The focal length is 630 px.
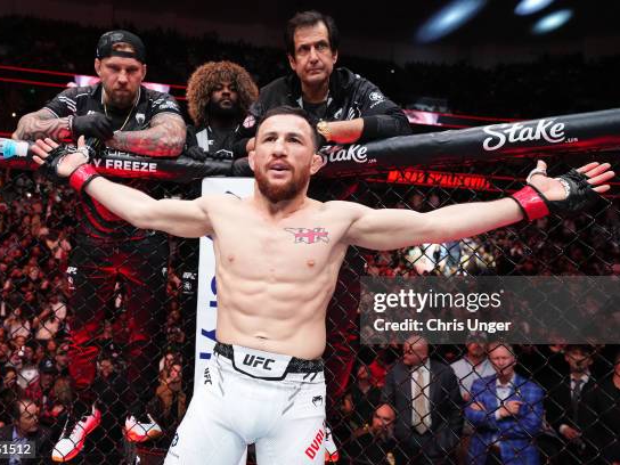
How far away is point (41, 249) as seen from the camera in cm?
729

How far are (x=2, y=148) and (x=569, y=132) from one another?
190cm

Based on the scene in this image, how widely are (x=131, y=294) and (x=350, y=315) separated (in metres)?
0.87

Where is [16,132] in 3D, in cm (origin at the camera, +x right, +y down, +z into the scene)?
(-115, -39, 245)

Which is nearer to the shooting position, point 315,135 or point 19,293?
point 315,135

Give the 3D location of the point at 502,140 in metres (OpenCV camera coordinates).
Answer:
(0.57, -0.27, 1.88)

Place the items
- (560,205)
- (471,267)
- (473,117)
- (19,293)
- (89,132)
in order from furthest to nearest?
(473,117) → (19,293) → (471,267) → (89,132) → (560,205)

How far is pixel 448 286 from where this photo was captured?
2474mm

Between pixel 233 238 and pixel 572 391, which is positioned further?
pixel 572 391

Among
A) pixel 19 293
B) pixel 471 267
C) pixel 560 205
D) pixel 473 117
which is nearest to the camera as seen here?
pixel 560 205

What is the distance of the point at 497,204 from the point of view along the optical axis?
6.05 feet

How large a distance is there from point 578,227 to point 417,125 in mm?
6008

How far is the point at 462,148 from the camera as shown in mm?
1921

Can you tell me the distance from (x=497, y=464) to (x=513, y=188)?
183 inches

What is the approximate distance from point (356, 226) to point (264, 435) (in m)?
0.66

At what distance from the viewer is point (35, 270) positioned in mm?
6375

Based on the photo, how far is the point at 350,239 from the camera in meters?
1.92

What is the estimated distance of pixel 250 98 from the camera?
11.6 ft

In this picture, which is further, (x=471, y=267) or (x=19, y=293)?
(x=19, y=293)

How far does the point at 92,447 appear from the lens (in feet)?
8.27

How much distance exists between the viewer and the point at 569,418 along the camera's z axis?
3409 millimetres

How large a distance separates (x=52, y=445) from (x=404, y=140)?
72.2 inches

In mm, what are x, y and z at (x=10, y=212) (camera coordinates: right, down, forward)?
(-3256, -217, 6815)
